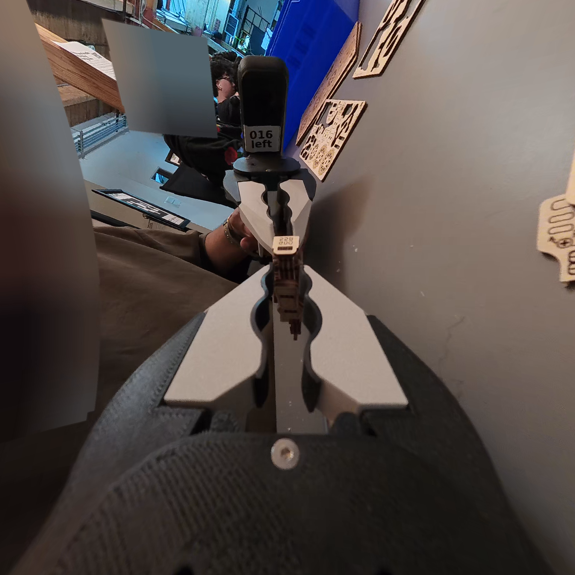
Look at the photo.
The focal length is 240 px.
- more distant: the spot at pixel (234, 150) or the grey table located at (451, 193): The spot at pixel (234, 150).
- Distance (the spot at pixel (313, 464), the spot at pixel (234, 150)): 1177 mm.
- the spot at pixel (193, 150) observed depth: 1067 mm.
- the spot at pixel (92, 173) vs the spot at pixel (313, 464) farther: The spot at pixel (92, 173).
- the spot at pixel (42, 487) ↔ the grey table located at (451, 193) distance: 315 mm.
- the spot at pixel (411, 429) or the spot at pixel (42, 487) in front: The spot at pixel (411, 429).
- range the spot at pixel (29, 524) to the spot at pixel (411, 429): 240 mm.
